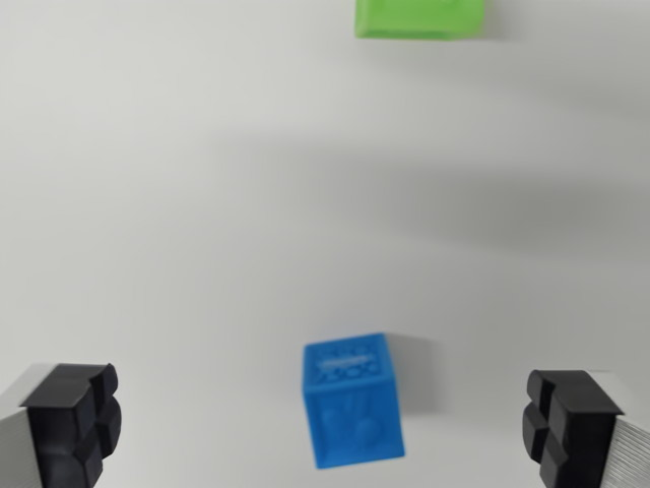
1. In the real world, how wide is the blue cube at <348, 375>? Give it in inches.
2.0 inches
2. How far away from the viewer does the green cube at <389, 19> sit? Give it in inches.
9.2 inches
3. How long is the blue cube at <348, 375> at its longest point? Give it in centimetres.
7.2 centimetres
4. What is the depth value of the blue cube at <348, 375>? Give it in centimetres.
29.0 centimetres
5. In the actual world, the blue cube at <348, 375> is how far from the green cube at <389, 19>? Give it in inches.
7.3 inches
